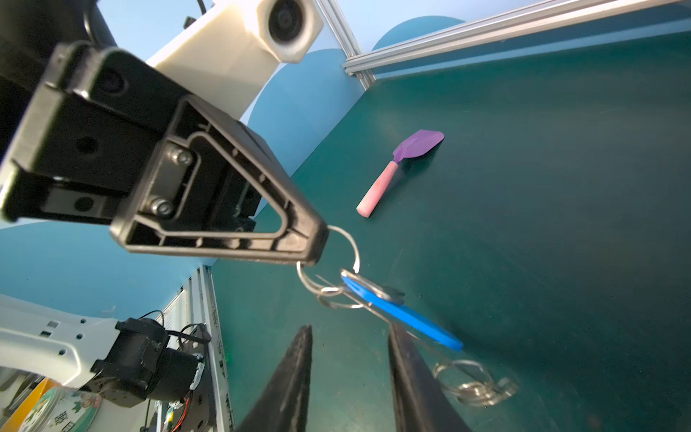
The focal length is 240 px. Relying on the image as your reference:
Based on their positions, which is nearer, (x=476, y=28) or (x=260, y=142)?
(x=260, y=142)

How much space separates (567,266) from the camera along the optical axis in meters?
0.227

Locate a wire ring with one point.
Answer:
(346, 243)

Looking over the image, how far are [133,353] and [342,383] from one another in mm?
290

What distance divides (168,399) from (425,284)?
1.364 feet

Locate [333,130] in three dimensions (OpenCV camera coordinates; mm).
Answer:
(-41, -187, 721)

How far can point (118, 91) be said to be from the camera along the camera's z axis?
0.086 m

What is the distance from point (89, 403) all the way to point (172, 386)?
1.093 ft

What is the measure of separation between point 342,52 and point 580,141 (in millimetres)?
640

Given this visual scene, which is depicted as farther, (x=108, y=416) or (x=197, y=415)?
(x=108, y=416)

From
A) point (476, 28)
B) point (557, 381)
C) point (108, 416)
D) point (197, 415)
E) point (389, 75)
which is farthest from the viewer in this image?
point (389, 75)

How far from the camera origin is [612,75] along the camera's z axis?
319 mm

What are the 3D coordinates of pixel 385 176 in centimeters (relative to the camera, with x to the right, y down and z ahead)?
(6.5, -3.4, 41.5)

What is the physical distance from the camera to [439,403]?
0.061 meters

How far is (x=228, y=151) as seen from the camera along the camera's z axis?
10.0 centimetres

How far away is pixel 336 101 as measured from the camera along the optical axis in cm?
74.8

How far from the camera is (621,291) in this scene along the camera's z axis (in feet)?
0.648

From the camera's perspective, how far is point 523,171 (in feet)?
1.010
